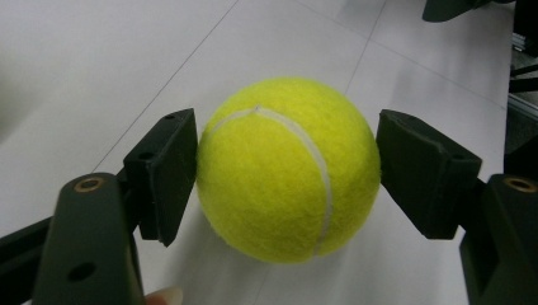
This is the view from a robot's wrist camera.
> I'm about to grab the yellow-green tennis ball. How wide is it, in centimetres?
Around 6.4 cm
